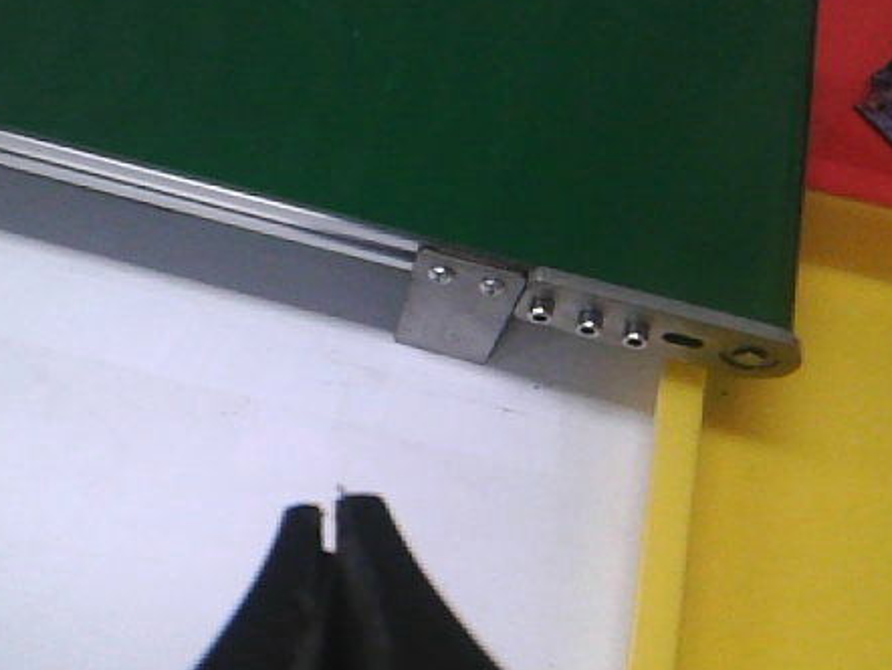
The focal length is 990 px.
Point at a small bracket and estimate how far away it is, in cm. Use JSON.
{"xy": [459, 309], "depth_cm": 31.8}
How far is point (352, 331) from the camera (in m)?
0.357
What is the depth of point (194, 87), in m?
0.313
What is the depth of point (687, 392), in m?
0.320
